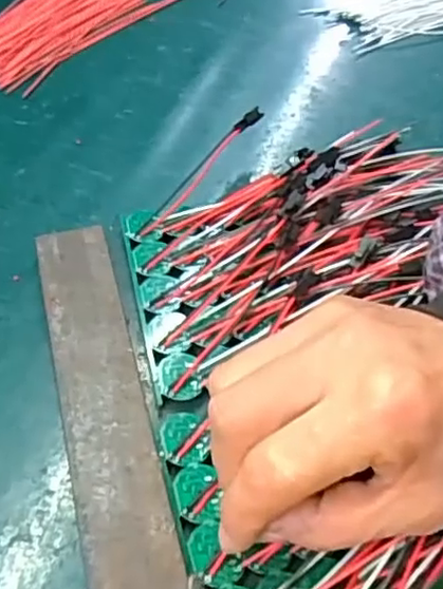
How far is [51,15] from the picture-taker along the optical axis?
44.8 centimetres

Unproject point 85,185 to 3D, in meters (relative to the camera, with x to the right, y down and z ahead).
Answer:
(-0.077, -0.062, 0.365)

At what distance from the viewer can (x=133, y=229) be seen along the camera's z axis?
339 mm

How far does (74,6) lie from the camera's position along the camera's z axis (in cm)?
45.7

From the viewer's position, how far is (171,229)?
34.0 cm

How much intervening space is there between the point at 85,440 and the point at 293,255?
128 millimetres

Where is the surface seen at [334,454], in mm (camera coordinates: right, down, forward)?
(33, 46, 205)

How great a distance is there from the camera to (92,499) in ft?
0.836

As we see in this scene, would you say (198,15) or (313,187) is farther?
(198,15)

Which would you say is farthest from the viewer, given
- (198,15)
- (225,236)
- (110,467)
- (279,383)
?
(198,15)

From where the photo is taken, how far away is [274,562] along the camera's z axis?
256 millimetres

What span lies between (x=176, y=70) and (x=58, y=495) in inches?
11.28

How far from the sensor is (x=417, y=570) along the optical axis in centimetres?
25.2

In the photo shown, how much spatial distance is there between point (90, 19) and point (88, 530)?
1.163ft

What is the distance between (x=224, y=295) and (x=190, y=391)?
0.050m

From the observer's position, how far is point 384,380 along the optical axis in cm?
20.1

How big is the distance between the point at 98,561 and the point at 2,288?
0.139m

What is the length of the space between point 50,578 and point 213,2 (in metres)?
0.402

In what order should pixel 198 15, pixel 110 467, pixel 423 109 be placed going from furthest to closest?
pixel 198 15
pixel 423 109
pixel 110 467

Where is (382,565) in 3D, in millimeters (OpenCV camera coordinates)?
(56, 94, 253)

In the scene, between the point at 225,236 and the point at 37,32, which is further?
the point at 37,32

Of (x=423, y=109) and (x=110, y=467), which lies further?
(x=423, y=109)

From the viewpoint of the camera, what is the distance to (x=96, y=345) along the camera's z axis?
29.1 centimetres
